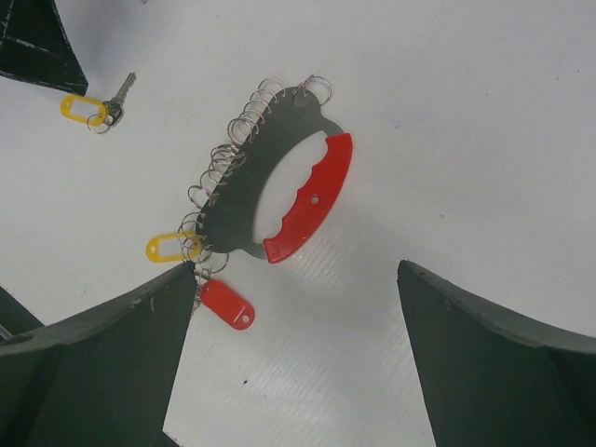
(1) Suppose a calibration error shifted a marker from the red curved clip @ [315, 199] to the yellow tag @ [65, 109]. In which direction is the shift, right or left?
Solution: left
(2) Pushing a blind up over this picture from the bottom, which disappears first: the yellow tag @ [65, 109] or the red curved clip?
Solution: the red curved clip
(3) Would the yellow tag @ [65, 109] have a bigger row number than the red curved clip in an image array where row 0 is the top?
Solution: no
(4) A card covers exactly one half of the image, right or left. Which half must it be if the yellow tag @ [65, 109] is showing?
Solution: right
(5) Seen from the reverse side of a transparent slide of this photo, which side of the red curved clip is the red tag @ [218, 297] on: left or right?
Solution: right
